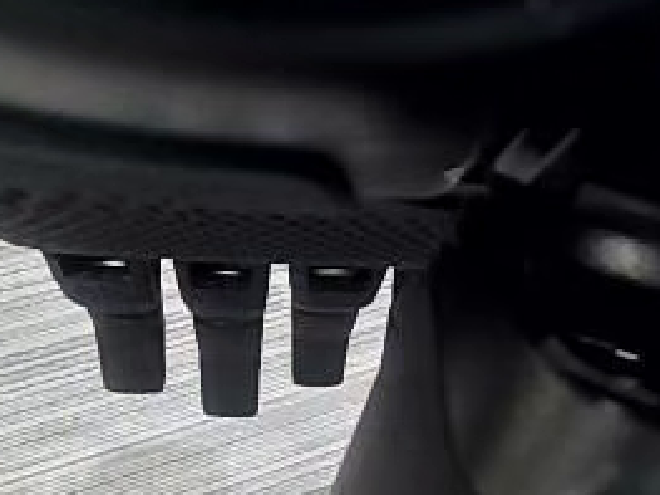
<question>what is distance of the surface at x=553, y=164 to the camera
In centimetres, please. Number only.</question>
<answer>6.6</answer>
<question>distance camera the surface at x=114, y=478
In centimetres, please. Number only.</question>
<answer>52.7</answer>
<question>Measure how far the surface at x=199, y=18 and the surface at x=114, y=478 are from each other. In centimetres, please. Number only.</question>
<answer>52.8</answer>
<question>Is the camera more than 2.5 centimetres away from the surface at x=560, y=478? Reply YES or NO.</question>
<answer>YES</answer>
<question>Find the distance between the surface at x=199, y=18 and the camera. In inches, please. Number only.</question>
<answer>2.1</answer>
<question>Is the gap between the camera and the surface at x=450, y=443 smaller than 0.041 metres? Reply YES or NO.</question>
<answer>NO</answer>
